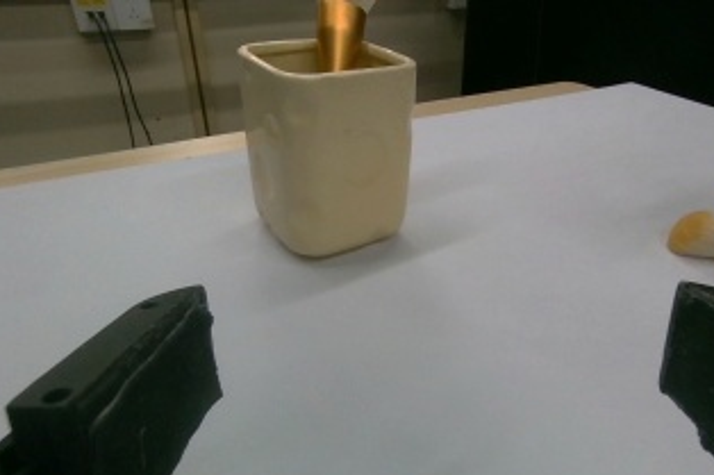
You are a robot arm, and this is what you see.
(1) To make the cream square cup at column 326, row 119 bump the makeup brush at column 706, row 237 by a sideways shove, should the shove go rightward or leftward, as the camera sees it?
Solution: rightward
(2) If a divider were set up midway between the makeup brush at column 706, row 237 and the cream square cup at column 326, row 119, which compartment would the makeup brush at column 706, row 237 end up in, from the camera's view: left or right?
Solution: right
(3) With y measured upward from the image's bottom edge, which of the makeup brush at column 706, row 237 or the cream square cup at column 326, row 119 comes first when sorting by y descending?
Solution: the cream square cup
